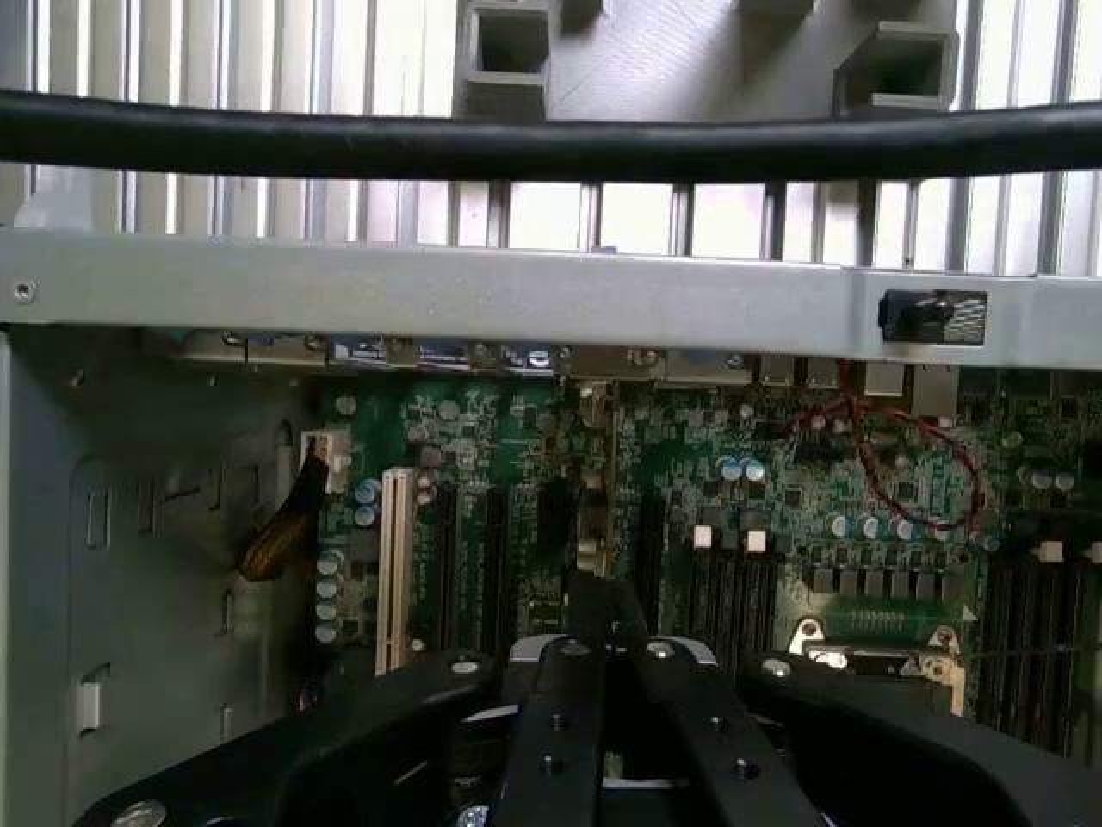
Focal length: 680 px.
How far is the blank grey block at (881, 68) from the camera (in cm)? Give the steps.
Physical size ~ 4.4 cm
Edge pixels: (839, 68), (954, 68)
Apparent size = 954 - 839 = 115 px
Depth = focal length * physical size / apparent size = 680 * 4.4 / 115 = 26.0 cm
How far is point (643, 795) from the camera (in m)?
0.081
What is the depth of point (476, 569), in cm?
27.6
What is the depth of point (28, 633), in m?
0.138
